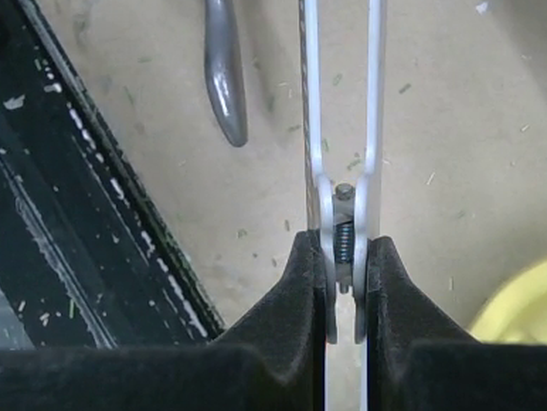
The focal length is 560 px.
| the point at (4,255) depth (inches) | 15.5 |
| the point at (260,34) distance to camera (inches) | 13.0 |
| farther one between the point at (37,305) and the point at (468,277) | point at (37,305) |
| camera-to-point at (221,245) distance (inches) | 14.0 |
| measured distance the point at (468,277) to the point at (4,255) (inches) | 11.8 |
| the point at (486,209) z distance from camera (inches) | 12.1 |
